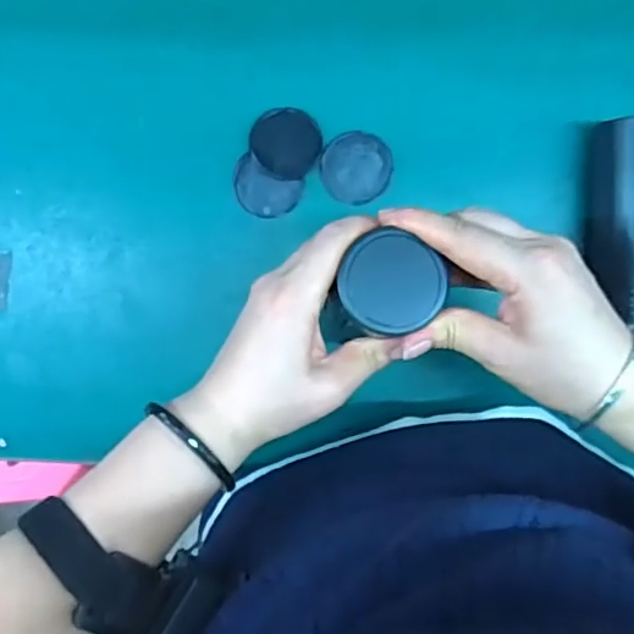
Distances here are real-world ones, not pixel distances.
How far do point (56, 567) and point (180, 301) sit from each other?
245 mm

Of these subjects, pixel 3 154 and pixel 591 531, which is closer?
pixel 591 531

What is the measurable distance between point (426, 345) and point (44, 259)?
31.1 centimetres

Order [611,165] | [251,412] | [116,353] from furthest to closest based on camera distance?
[116,353] > [611,165] > [251,412]

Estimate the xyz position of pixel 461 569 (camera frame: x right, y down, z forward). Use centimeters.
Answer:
(5.1, 9.1, 25.0)

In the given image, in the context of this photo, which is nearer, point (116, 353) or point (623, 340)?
point (623, 340)

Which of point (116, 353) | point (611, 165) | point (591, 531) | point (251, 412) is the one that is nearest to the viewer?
point (591, 531)

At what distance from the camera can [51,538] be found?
0.305 m

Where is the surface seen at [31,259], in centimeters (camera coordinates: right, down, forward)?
(-21.4, -4.3, 51.4)

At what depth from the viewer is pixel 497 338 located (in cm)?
33.5

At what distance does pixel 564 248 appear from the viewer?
12.68 inches

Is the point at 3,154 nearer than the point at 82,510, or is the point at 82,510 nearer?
the point at 82,510

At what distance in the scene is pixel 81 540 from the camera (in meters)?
0.305

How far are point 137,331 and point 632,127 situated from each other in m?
0.363

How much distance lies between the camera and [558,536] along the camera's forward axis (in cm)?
28.4

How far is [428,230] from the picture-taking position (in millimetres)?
336

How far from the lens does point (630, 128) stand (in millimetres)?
458

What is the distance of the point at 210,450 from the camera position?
1.109ft

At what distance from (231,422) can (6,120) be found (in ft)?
1.029

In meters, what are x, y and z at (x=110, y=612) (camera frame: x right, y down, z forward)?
(-0.092, 0.131, 0.304)

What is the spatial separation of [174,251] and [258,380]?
20.4 centimetres

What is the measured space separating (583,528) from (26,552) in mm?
240

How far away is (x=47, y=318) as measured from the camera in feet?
1.686
